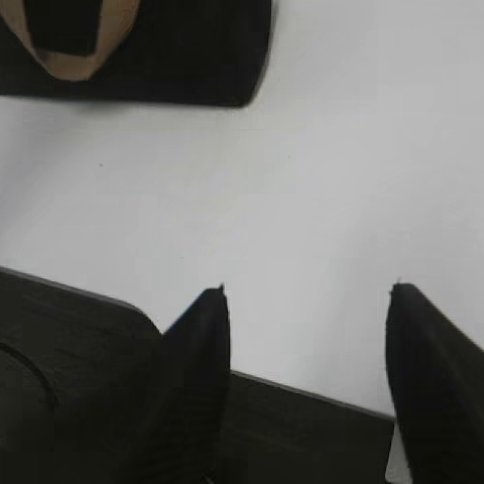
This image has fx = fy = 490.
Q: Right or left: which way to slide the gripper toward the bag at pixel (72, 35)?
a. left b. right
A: a
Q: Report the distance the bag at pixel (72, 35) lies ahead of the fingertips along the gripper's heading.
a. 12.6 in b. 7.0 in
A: a
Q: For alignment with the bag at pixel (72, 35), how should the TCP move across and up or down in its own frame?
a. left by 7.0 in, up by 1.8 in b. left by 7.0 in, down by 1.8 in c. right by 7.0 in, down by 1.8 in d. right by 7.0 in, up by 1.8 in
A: a
